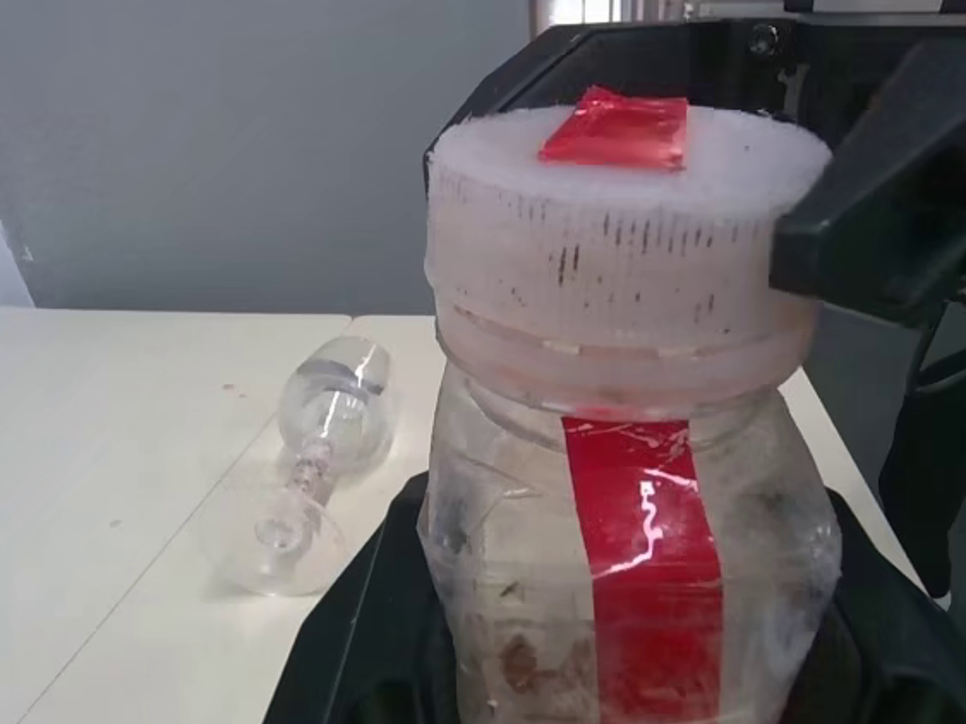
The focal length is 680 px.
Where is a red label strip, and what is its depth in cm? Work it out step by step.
Pixel: (649, 541)
Edges: (596, 624), (721, 611)
Apparent size = √((721 − 596)² + (624 − 611)²) = 126 px
Physical size ≈ 1.1 cm
Distance = focal length × physical size ÷ apparent size = 680 × 1.1 ÷ 126 = 5.9 cm
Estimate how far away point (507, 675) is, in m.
0.065
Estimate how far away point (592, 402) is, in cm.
6.0
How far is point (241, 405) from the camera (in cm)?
47.5
